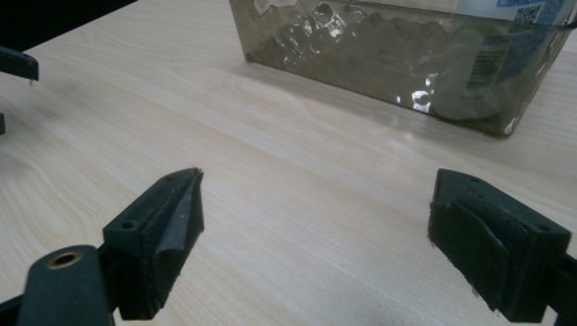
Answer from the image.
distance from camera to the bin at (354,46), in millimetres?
223mm
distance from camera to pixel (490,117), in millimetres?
194mm
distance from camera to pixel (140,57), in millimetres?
374mm
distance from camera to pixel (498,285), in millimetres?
70mm
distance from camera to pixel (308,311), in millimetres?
146mm
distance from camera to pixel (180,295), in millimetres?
160mm
